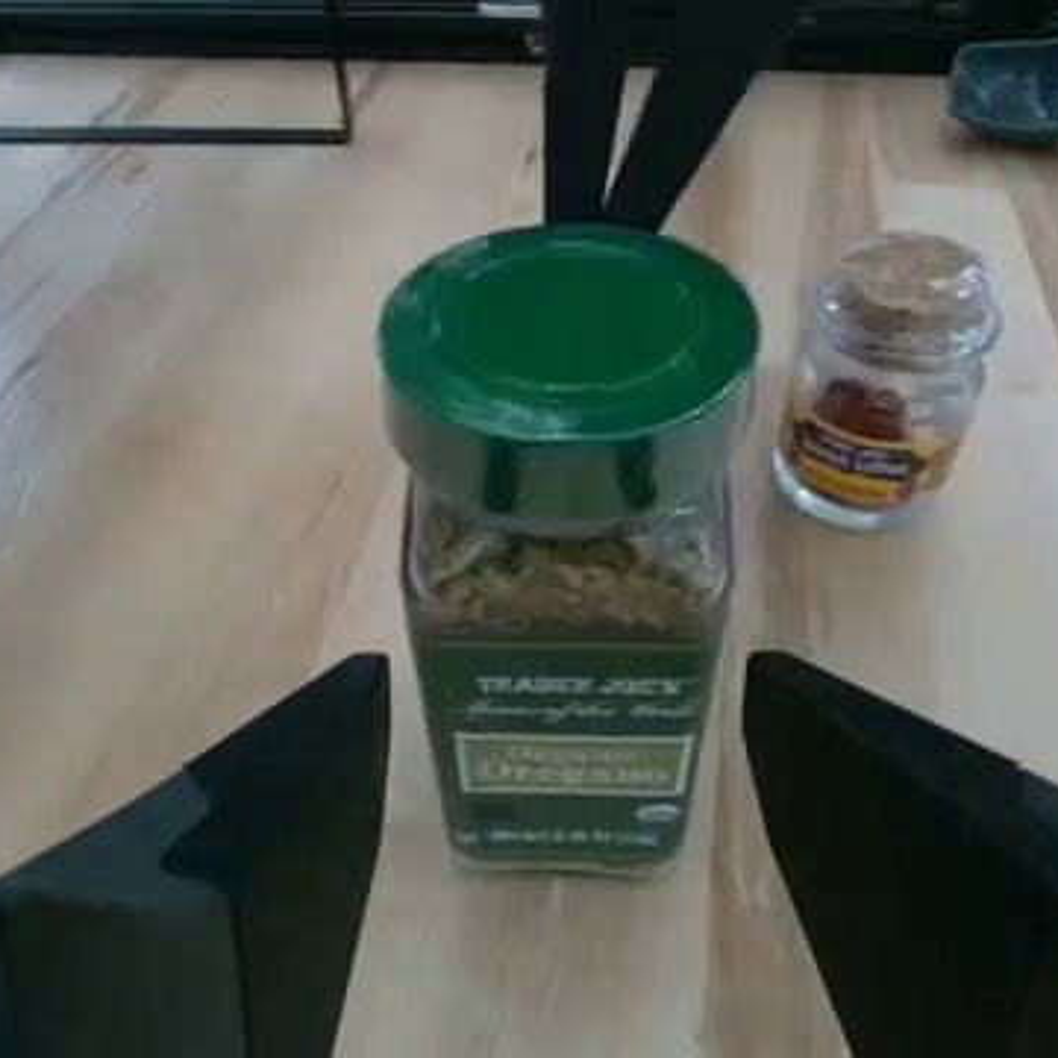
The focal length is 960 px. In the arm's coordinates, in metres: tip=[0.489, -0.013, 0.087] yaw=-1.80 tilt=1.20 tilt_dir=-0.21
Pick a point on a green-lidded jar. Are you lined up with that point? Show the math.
Green-lidded jar: at (568, 327)
Spot straight below the gripper: (585, 996)
Error right in the image ≈ 0.001 m
Error up in the image ≈ 0.027 m
Image right, in the arm's axes = (cos(yaw), sin(yaw)) = (cos(-1.80), sin(-1.80)) = (-0.227, -0.974)
Image up, in the arm's axes = (-sin(yaw), cos(yaw)) = (0.974, -0.227)
Move = error right × image right + error up × image up = 0.001 × (-0.227, -0.974) + 0.027 × (0.974, -0.227) = (0.026, -0.007) m
Goal = tip + move = (0.489, -0.013) + (0.026, -0.007) = (0.515, -0.020) m
Length of the move = √(0.026² + (-0.007)²) = 0.027 m
Lined up (within 0.02 m)? 0.027 ≥ 0.02, so no
